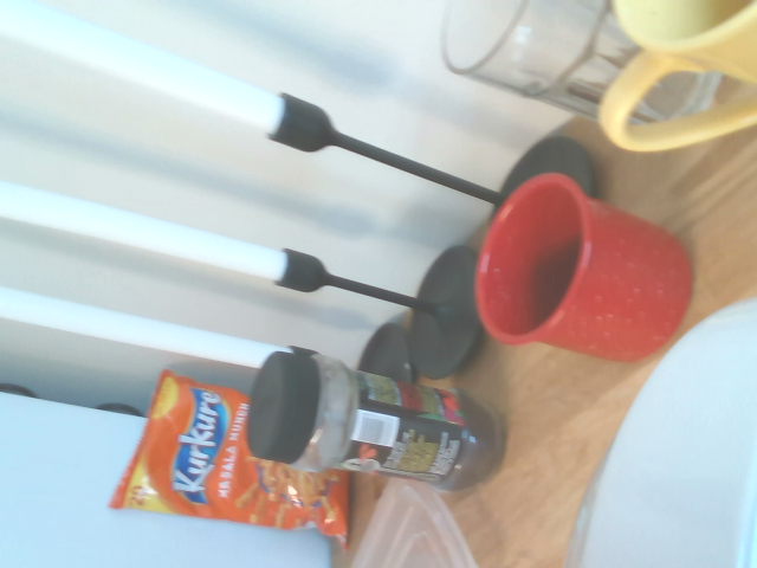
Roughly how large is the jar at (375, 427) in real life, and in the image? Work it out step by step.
True span ≈ 15.8 cm
Edge pixels: (251, 397), (501, 459)
Span in pixels = √((501 − 251)² + (459 − 397)²) = 258 px
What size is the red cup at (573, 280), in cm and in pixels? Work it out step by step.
True span ≈ 10.4 cm
Edge pixels: (488, 233), (672, 335)
Span in pixels = √((672 − 488)² + (335 − 233)²) = 210 px
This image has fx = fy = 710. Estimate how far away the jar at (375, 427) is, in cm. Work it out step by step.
Distance from the camera = focal length × true span / span in pixels = 710 × 15.8 / 258 = 43.5 cm
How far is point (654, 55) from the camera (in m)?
0.27
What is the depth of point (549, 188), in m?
0.35
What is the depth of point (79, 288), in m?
0.59
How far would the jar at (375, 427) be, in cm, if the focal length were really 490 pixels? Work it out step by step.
Distance from the camera = focal length × true span / span in pixels = 490 × 15.8 / 258 = 30.0 cm
